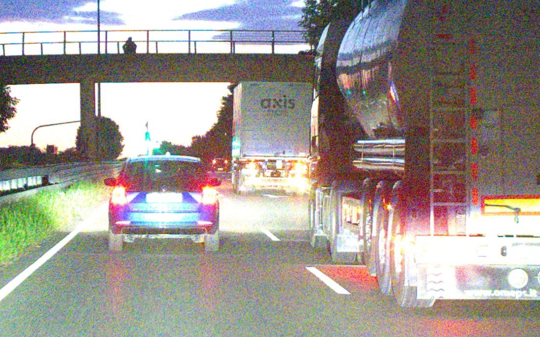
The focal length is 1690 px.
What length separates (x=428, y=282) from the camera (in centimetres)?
1547

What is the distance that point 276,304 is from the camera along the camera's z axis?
16375 millimetres

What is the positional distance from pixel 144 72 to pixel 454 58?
59380 mm

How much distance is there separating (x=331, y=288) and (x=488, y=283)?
129 inches

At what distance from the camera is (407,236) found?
1733cm

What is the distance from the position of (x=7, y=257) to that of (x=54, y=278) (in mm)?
1848

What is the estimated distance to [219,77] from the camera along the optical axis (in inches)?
3077

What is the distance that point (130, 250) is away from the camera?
24618mm

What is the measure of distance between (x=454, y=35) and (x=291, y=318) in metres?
2.98

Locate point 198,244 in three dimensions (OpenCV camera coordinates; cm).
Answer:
(-110, 118, 2622)

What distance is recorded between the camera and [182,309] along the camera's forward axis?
1580cm

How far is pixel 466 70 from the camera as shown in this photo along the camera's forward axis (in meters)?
15.9

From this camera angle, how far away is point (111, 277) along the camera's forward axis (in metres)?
19.4

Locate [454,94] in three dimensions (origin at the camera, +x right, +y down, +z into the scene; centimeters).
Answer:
(175, -69, 1622)

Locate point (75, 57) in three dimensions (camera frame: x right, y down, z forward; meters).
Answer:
(-8.42, -4.78, 73.26)

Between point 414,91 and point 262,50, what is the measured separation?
56045 millimetres

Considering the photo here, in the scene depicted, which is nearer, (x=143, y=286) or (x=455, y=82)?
(x=455, y=82)

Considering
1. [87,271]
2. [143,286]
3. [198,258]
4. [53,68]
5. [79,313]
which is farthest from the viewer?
[53,68]

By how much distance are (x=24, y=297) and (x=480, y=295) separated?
15.5 feet

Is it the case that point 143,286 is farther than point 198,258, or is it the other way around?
point 198,258

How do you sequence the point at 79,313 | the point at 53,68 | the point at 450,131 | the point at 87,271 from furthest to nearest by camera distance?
the point at 53,68 → the point at 87,271 → the point at 450,131 → the point at 79,313

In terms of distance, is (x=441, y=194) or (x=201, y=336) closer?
(x=201, y=336)

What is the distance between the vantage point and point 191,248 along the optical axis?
2558 centimetres
